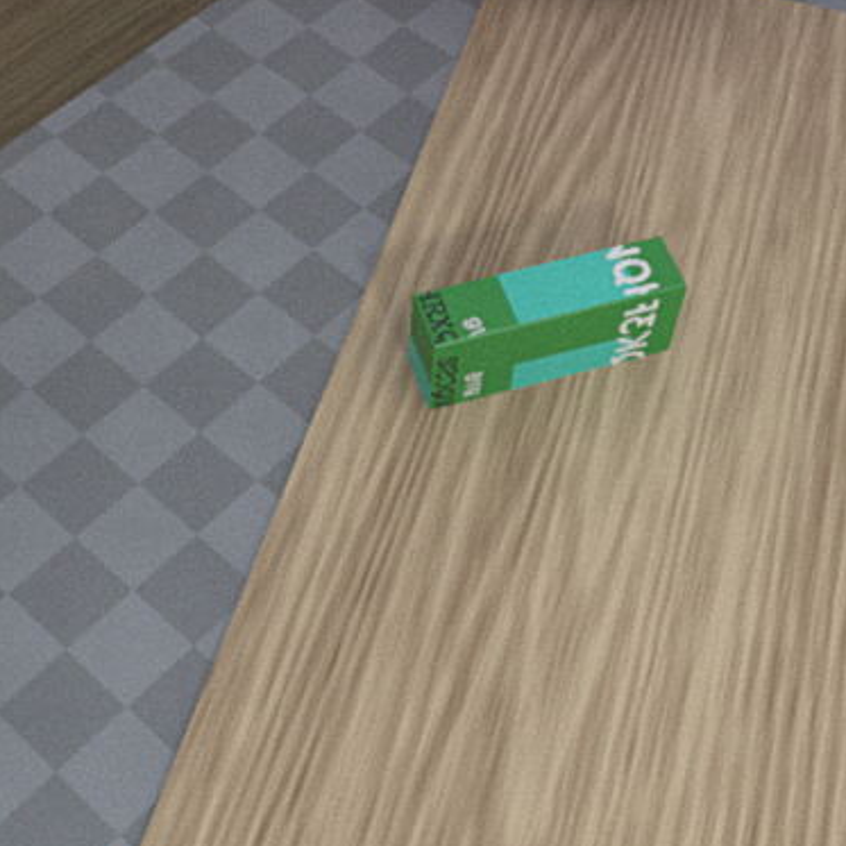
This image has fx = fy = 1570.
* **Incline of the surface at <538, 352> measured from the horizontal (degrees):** 90 deg
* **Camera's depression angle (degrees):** 57 deg
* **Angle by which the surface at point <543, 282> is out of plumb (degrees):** 90 deg
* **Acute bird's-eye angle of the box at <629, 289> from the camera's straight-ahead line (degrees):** 68 deg
